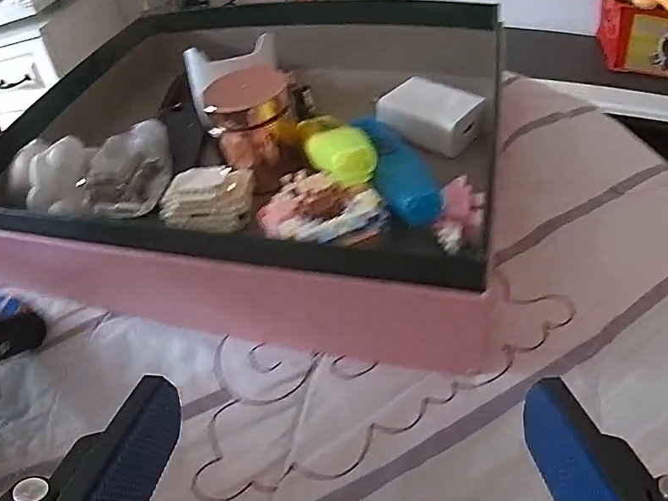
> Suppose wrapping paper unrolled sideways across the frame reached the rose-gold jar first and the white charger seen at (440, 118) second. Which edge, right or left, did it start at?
Left.
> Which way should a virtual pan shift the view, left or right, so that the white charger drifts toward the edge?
Left.
